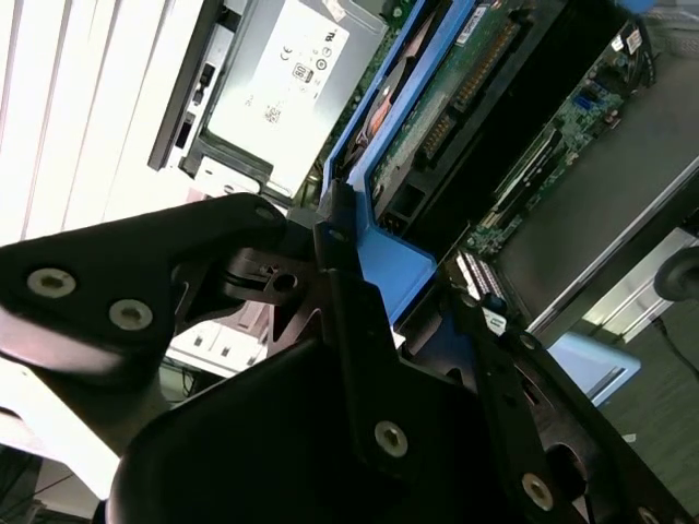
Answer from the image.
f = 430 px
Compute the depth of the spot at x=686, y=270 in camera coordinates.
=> 53.5 cm.
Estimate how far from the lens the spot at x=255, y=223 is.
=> 10.2 cm.
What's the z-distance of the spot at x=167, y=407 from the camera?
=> 7.0 cm.
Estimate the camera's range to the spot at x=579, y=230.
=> 38.5 cm.
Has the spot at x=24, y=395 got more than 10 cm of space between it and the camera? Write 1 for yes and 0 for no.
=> 0
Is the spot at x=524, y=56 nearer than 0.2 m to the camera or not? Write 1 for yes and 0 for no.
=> 1
